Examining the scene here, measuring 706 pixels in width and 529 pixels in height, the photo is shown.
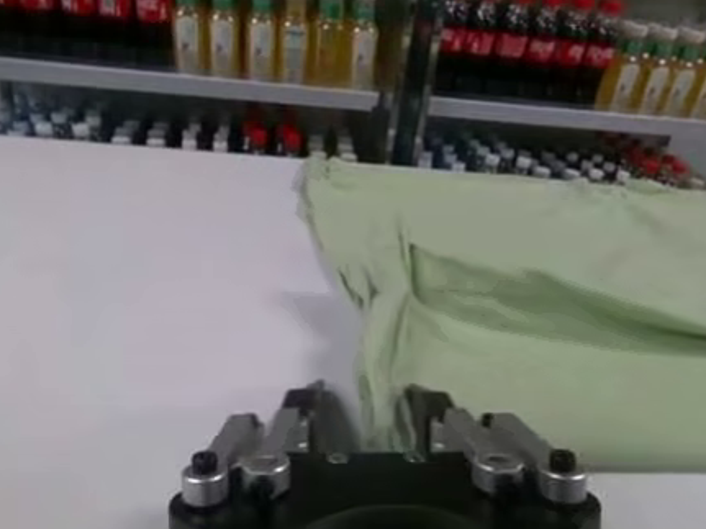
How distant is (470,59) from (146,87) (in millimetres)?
694

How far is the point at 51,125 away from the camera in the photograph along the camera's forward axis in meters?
1.120

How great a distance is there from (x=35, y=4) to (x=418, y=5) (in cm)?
73.1

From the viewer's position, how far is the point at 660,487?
0.218m

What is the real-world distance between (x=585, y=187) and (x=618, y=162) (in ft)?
3.415

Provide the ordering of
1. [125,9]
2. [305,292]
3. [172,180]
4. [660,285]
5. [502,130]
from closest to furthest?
[305,292], [660,285], [172,180], [125,9], [502,130]

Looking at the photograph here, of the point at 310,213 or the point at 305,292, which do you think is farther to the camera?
the point at 310,213

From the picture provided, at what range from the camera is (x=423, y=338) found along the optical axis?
0.283 m

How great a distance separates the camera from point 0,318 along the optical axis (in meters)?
0.251

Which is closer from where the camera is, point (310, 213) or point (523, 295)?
point (523, 295)

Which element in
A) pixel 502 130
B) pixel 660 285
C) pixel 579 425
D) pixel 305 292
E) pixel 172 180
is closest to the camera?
pixel 579 425

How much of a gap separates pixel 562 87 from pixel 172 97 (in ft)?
3.091

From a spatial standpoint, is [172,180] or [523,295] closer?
[523,295]

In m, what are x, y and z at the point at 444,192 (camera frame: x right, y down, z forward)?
(0.079, -0.062, 0.470)

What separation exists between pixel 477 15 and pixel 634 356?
1.048 meters

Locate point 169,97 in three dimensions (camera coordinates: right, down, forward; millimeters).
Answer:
(-465, -421, 1353)

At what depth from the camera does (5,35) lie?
1037 millimetres

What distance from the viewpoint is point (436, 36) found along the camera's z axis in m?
1.068

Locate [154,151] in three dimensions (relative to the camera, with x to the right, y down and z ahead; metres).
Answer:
(-0.175, -0.099, 0.471)

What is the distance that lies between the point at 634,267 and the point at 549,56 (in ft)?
3.198

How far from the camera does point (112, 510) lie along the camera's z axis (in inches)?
6.91

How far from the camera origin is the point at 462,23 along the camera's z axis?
116.3 centimetres

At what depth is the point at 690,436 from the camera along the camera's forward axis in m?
0.245
